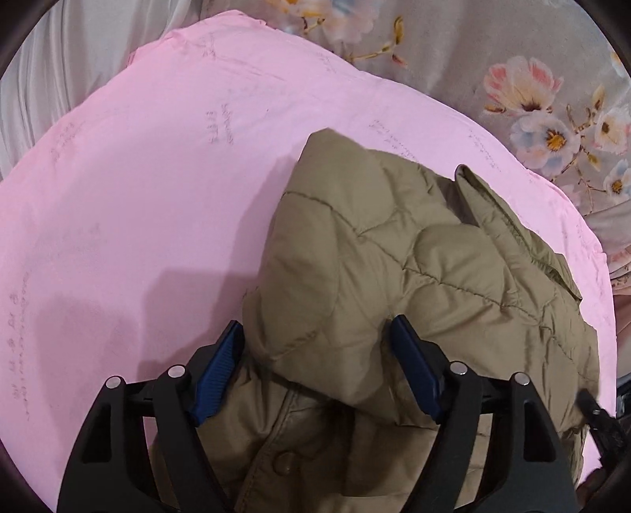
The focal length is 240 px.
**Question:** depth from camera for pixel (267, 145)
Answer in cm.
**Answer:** 20.9 cm

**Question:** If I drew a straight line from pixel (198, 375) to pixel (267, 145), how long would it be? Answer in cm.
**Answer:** 20.3 cm

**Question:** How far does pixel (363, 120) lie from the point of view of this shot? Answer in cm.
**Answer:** 29.0 cm

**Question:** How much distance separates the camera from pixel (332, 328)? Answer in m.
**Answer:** 0.099 m

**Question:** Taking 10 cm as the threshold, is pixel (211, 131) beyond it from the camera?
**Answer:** yes

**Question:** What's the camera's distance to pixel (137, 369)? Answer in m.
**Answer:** 0.100 m

